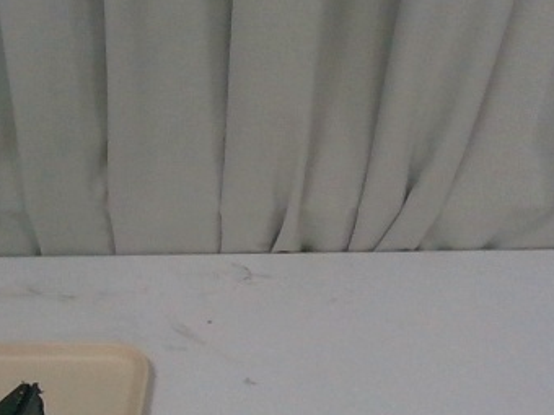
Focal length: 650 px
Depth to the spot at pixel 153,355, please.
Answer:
Around 49.3 cm.
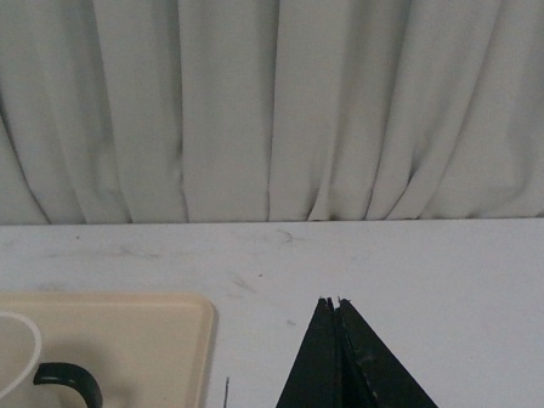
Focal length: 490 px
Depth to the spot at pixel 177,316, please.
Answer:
Around 47.7 cm.
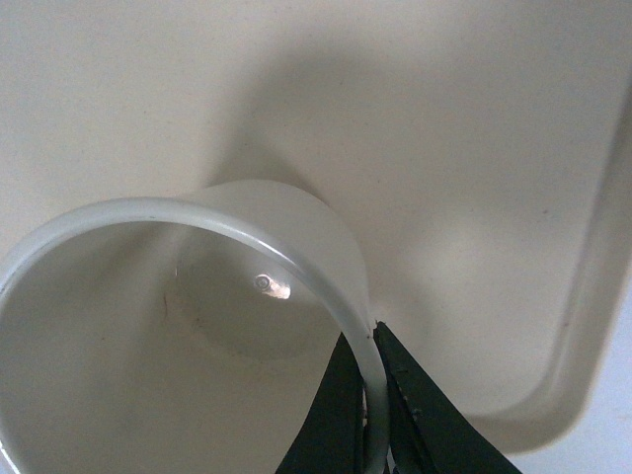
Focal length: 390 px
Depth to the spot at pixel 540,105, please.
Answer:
Around 14.3 cm.
